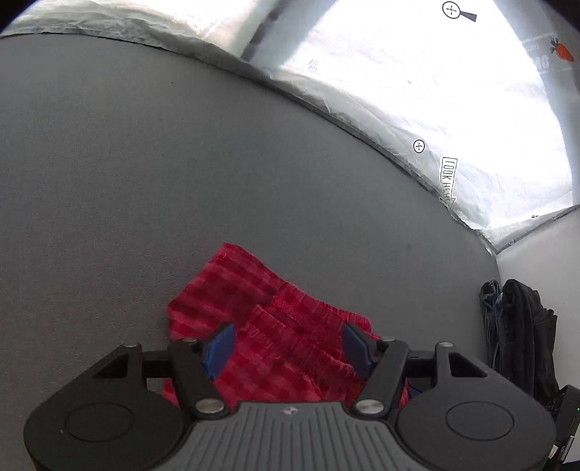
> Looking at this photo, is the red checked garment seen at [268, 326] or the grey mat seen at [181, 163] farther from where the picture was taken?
It would be the grey mat.
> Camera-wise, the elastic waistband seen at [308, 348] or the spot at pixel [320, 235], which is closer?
The elastic waistband seen at [308, 348] is closer.
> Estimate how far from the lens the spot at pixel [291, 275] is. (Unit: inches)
About 10.5 in.
